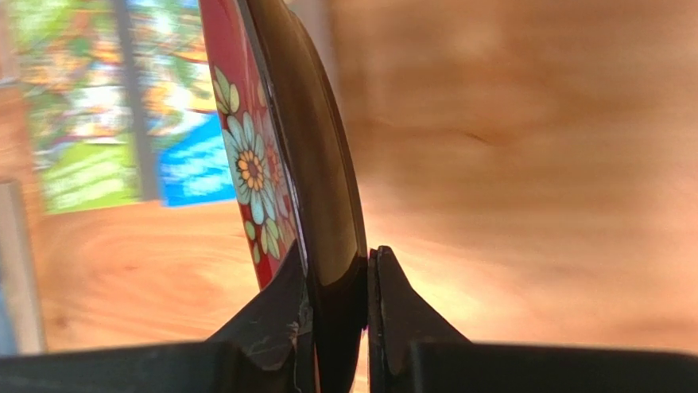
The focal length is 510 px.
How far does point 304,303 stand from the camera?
3.91 inches

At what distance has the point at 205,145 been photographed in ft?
0.995

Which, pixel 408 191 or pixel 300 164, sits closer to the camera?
pixel 300 164

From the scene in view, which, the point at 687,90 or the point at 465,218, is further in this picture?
the point at 465,218

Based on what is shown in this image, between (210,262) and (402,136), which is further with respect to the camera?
(210,262)

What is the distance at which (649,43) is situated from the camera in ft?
0.654

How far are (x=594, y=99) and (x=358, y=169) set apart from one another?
0.393 ft

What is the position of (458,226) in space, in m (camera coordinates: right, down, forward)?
(0.054, 0.015, 0.252)

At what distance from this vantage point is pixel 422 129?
0.255m

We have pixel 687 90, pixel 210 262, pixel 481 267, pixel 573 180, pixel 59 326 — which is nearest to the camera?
pixel 687 90

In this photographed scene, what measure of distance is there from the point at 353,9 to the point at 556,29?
102 mm

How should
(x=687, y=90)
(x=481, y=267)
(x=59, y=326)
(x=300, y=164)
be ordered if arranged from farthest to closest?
1. (x=59, y=326)
2. (x=481, y=267)
3. (x=687, y=90)
4. (x=300, y=164)

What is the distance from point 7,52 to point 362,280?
0.469 meters

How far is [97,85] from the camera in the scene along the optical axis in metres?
0.347

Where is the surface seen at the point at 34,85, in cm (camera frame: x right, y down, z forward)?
(-24.2, -8.5, 39.0)

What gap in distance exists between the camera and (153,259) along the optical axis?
15.05 inches

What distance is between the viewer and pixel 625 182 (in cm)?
21.1

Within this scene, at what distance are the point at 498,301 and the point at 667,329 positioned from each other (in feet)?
0.229

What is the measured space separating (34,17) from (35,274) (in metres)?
0.240

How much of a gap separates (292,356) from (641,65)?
19.5 centimetres

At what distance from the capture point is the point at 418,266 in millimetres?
267

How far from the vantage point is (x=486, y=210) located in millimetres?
243

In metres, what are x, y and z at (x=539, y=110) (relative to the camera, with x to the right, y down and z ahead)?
(0.084, -0.038, 0.224)
